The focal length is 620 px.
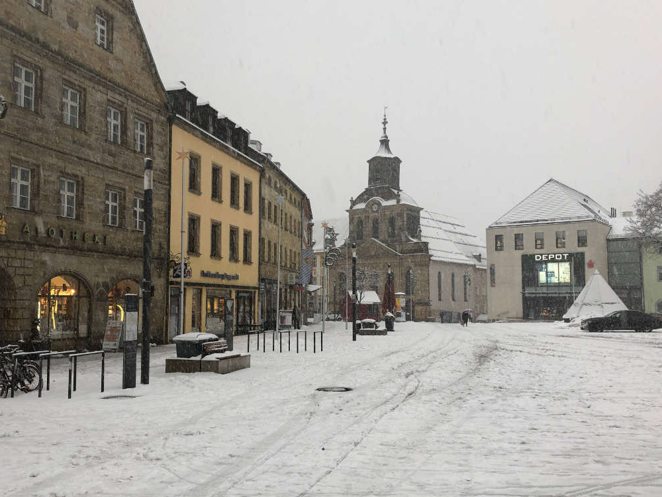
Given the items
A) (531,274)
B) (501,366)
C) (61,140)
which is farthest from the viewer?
(531,274)

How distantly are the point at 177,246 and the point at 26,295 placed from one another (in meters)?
9.58

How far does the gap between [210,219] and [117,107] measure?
8863mm

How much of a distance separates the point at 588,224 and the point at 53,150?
198 feet

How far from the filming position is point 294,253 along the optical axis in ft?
170

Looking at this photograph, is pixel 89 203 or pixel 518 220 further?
pixel 518 220

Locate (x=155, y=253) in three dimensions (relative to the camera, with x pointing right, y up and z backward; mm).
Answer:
(-7596, -217, -26605)

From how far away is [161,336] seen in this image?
87.4 feet

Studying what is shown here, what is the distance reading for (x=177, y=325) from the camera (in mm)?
28047

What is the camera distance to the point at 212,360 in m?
15.2

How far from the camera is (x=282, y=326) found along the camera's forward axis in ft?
126

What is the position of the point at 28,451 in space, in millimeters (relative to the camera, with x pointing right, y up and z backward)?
(-3694, -2475, -7431)

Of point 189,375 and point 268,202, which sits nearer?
point 189,375

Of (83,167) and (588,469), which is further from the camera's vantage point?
(83,167)

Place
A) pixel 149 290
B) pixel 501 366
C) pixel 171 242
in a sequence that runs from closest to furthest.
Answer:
pixel 149 290, pixel 501 366, pixel 171 242

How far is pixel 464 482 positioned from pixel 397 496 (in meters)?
0.88

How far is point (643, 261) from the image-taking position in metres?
67.3

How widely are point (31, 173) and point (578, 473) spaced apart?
1917 centimetres

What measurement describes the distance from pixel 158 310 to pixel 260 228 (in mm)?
14084

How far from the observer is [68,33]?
2196 centimetres

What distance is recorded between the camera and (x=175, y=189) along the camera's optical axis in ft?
93.2

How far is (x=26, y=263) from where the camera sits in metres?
19.5

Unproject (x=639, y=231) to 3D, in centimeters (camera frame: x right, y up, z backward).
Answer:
(2387, 130, -4873)
